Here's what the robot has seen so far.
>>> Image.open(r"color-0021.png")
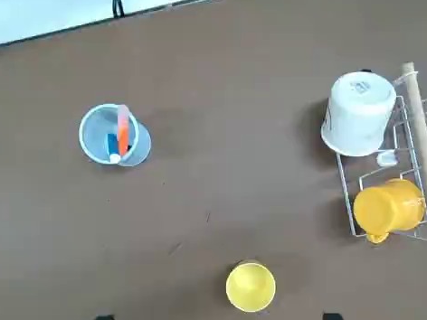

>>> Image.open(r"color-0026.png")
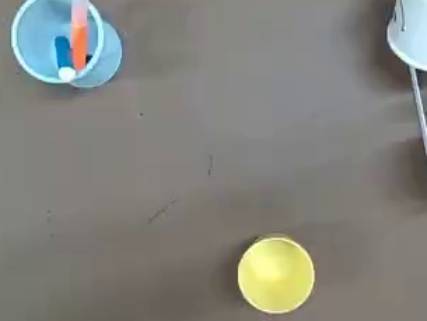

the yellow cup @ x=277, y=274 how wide 7.9 cm
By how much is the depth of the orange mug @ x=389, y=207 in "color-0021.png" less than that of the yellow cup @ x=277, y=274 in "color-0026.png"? 12.2 cm
